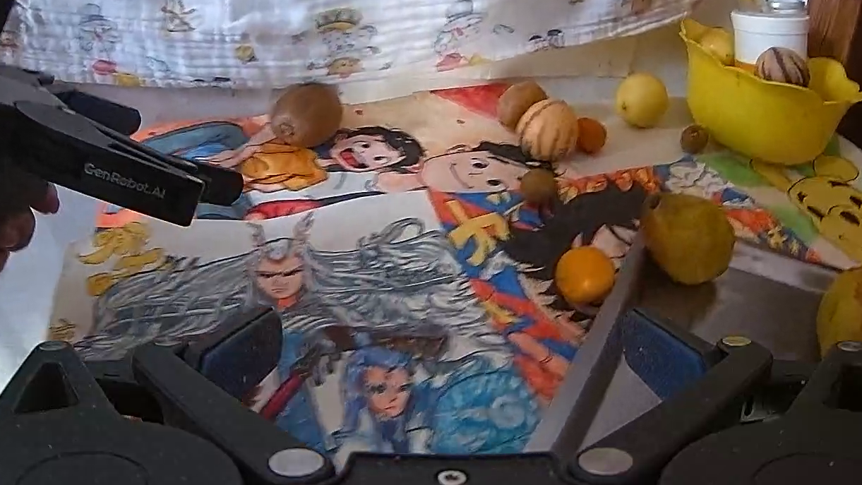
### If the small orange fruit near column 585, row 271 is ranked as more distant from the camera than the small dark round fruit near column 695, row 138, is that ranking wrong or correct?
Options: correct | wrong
wrong

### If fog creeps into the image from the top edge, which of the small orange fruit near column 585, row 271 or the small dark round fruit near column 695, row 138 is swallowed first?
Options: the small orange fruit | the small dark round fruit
the small dark round fruit

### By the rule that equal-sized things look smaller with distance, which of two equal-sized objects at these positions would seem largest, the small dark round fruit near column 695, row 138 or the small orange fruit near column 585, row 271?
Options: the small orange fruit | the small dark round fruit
the small orange fruit

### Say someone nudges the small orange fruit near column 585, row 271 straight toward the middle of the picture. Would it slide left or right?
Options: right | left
left

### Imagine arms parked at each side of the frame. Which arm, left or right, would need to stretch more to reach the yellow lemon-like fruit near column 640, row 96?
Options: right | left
left

